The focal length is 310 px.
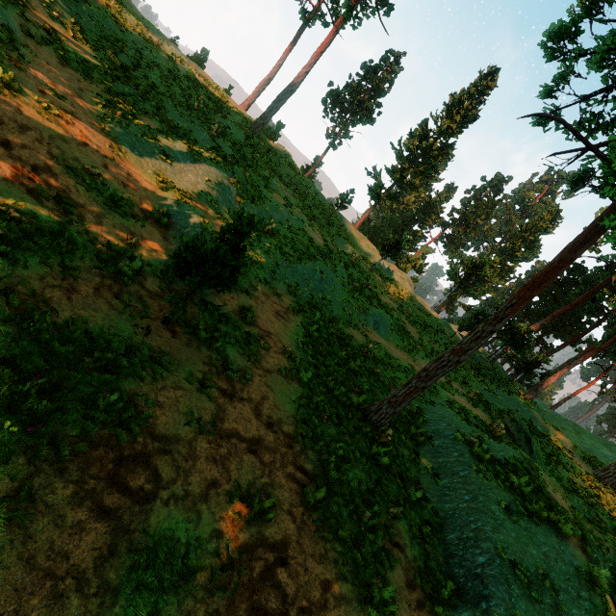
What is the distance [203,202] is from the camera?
13.9m

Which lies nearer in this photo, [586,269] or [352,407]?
[352,407]

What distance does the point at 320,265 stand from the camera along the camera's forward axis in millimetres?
18500

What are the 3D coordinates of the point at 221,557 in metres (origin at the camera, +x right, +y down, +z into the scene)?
(-1.41, 4.10, 5.05)

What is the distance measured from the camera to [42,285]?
608 cm

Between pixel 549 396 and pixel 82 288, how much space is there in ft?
330

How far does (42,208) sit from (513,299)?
12.8 m

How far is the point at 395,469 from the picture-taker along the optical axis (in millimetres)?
9984

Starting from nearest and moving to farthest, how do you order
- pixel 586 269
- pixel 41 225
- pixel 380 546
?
1. pixel 41 225
2. pixel 380 546
3. pixel 586 269

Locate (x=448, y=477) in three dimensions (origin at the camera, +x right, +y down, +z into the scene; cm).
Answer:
(489, 594, 1077)

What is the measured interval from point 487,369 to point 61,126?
3486 centimetres

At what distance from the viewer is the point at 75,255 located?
7125 millimetres

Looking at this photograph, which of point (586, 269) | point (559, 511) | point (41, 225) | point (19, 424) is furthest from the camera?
point (586, 269)

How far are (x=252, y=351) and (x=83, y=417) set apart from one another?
5.15 metres

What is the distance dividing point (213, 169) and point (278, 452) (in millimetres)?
13421

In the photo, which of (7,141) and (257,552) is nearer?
(257,552)

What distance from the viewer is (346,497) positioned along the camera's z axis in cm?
793

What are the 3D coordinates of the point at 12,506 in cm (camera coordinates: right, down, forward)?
(-356, 240, 372)

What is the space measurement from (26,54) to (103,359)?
12.7m

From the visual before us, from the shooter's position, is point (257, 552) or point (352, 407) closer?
point (257, 552)

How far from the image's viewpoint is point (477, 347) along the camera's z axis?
9.95m

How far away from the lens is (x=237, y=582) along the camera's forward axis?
4.93 m

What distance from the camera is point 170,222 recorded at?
37.0 feet
